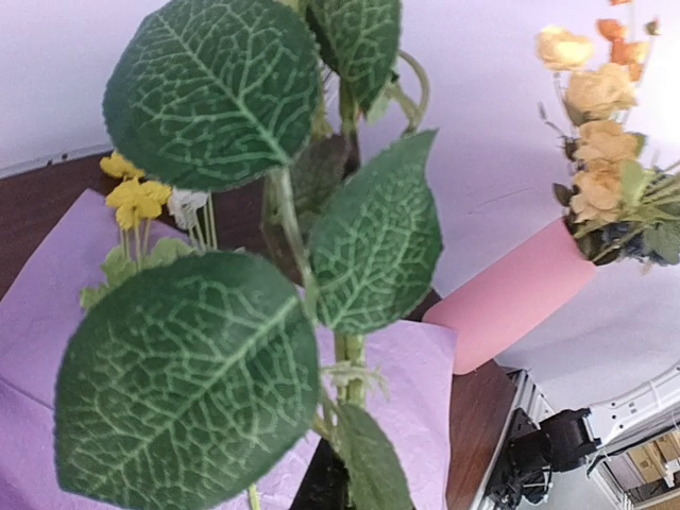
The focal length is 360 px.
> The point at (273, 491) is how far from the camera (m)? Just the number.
0.289
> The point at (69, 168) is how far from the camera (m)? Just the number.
0.363
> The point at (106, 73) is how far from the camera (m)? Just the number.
0.343
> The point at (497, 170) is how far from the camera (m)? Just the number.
0.572
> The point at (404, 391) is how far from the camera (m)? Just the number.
0.442
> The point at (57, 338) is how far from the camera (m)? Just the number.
0.257
